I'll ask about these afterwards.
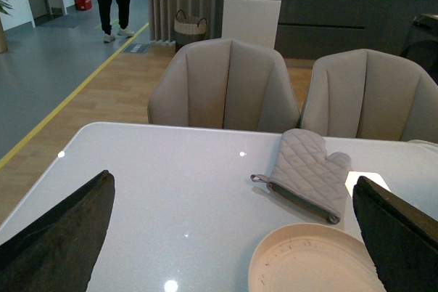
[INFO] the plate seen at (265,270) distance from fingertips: 0.386 metres
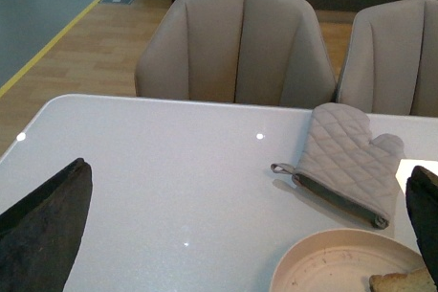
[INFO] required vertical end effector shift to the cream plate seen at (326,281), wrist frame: down by 0.336 metres
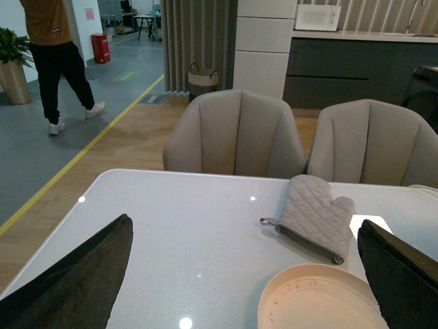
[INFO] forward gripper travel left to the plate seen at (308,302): 0.195 metres
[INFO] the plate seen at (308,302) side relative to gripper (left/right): right
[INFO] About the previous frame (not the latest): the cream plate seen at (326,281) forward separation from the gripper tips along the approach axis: 0.194 metres
